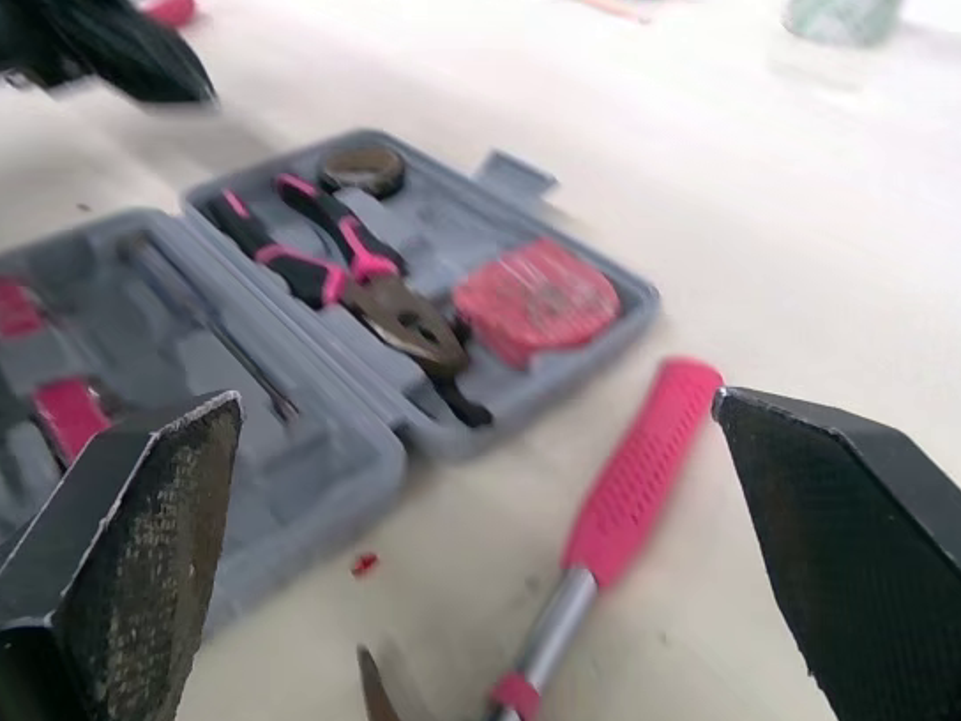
At a 0.9 centimetres opening, is the red handle narrow enough for the gripper fingers?
Options: Yes | No
No
Where is the grey plastic tool case @ column 315, row 478 relative to the red handle in the image, left or right?
Options: left | right
left
